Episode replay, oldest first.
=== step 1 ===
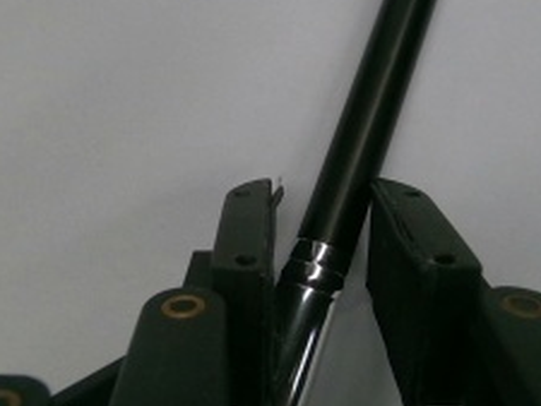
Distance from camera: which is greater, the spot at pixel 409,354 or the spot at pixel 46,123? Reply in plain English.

For the spot at pixel 409,354 versus the spot at pixel 46,123, the deeper object is the spot at pixel 46,123.

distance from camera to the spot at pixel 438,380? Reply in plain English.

The z-distance from the camera to the spot at pixel 438,380 is 7.4 cm.

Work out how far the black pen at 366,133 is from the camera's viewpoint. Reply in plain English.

Seen from the camera, the black pen at 366,133 lies at a depth of 9.6 cm.

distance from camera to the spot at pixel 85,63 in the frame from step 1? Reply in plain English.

From the lens, the spot at pixel 85,63 in the frame from step 1 is about 12.1 cm away.

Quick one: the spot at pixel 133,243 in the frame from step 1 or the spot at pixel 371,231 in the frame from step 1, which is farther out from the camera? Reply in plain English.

Of the pair the spot at pixel 371,231 in the frame from step 1 and the spot at pixel 133,243 in the frame from step 1, the one farther out is the spot at pixel 133,243 in the frame from step 1.

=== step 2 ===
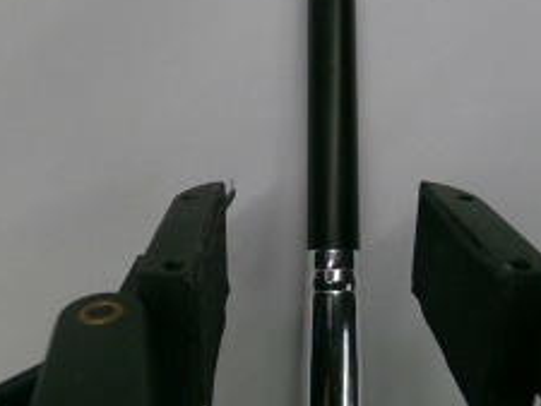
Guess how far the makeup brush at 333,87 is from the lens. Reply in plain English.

The makeup brush at 333,87 appears at a camera distance of 11.9 cm.

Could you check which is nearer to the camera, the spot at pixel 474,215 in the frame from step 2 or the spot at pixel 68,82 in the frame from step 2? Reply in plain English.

The nearer to the camera, of the spot at pixel 474,215 in the frame from step 2 and the spot at pixel 68,82 in the frame from step 2, is the spot at pixel 474,215 in the frame from step 2.

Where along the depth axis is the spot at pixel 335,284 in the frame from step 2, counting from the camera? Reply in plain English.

The distance between the lens and the spot at pixel 335,284 in the frame from step 2 is 11.2 cm.

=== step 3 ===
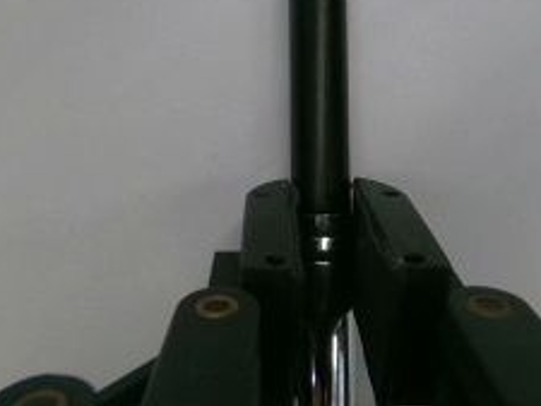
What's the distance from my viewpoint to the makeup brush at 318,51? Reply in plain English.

From the viewpoint of this photo, the makeup brush at 318,51 is 8.9 cm away.

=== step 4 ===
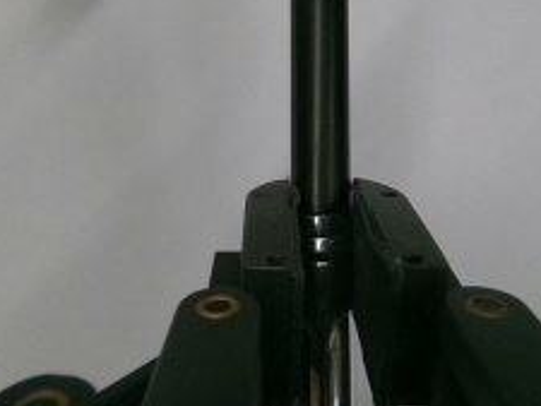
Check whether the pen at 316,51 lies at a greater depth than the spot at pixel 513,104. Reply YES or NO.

NO.

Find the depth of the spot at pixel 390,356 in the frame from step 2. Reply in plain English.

The depth of the spot at pixel 390,356 in the frame from step 2 is 12.1 cm.

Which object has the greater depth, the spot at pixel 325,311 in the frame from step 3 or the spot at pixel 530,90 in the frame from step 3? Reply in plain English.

Out of the spot at pixel 325,311 in the frame from step 3 and the spot at pixel 530,90 in the frame from step 3, the one further from the camera is the spot at pixel 530,90 in the frame from step 3.

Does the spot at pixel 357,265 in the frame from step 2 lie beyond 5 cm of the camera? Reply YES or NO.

YES.

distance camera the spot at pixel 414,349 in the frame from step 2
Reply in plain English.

Along the camera's viewing axis, the spot at pixel 414,349 in the frame from step 2 is 12.1 cm out.

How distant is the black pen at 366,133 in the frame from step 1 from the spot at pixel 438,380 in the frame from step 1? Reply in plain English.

The actual distance between the spot at pixel 438,380 in the frame from step 1 and the black pen at 366,133 in the frame from step 1 is close to 4.5 cm.

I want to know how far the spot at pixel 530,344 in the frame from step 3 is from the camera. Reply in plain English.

Measured from the camera, the spot at pixel 530,344 in the frame from step 3 is 6.2 cm away.

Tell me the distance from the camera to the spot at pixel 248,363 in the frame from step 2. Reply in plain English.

The range from the camera to the spot at pixel 248,363 in the frame from step 2 is 12.2 cm.

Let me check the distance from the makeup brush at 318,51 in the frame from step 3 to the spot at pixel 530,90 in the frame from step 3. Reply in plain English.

Between the makeup brush at 318,51 in the frame from step 3 and the spot at pixel 530,90 in the frame from step 3, the distance is 5.2 cm.

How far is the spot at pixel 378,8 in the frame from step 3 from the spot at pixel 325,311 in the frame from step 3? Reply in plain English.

Taking depth into account, the spot at pixel 378,8 in the frame from step 3 and the spot at pixel 325,311 in the frame from step 3 are 6.6 cm apart.

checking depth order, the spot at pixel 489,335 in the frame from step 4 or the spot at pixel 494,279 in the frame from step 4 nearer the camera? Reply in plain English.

Comparing the spot at pixel 489,335 in the frame from step 4 and the spot at pixel 494,279 in the frame from step 4, the smaller distance from the camera belongs to the spot at pixel 489,335 in the frame from step 4.

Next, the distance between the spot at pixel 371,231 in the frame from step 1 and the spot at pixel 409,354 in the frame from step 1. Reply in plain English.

The spot at pixel 371,231 in the frame from step 1 and the spot at pixel 409,354 in the frame from step 1 sit about 2.4 cm from each other.

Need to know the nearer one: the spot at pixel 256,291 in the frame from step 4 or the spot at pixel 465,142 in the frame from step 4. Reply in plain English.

The spot at pixel 256,291 in the frame from step 4 and the spot at pixel 465,142 in the frame from step 4 differ in depth, and the closer of them is the spot at pixel 256,291 in the frame from step 4.

